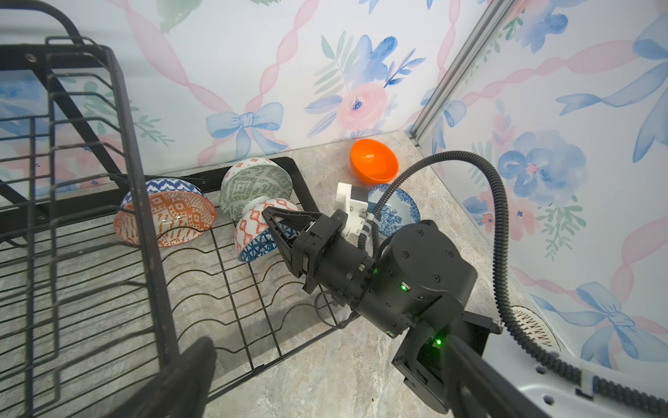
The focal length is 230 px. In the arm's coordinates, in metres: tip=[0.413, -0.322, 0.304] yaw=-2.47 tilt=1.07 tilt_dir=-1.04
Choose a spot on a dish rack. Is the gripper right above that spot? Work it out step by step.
Dish rack: at (105, 303)
Spot straight below the gripper: (276, 373)
Error right in the picture ~ -0.225 m
Error up in the picture ~ 0.070 m
Picture right, in the arm's axes = (cos(yaw), sin(yaw)) = (cos(-2.47), sin(-2.47)) = (-0.783, -0.622)
Picture up, in the arm's axes = (-sin(yaw), cos(yaw)) = (0.622, -0.783)
Move = error right * picture right + error up * picture up = -0.225 * (-0.783, -0.622) + 0.070 * (0.622, -0.783) = (0.220, 0.085) m
New position = tip + move = (0.413, -0.322) + (0.220, 0.085) = (0.633, -0.237) m
Length of the move = sqrt(0.220**2 + 0.085**2) = 0.236 m
Lined up (within 0.02 m)? 0.236 >= 0.02, so no
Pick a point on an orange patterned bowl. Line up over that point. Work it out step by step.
Orange patterned bowl: at (182, 211)
Spot straight below the gripper: (276, 373)
Error right in the picture ~ -0.174 m
Error up in the picture ~ 0.205 m
Picture right, in the arm's axes = (cos(yaw), sin(yaw)) = (cos(-2.47), sin(-2.47)) = (-0.783, -0.622)
Picture up, in the arm's axes = (-sin(yaw), cos(yaw)) = (0.622, -0.783)
Move = error right * picture right + error up * picture up = -0.174 * (-0.783, -0.622) + 0.205 * (0.622, -0.783) = (0.264, -0.052) m
New position = tip + move = (0.413, -0.322) + (0.264, -0.052) = (0.677, -0.374) m
Length of the move = sqrt(0.264**2 + (-0.052)**2) = 0.269 m
Lined up before the move (within 0.02 m)? 0.269 >= 0.02, so no
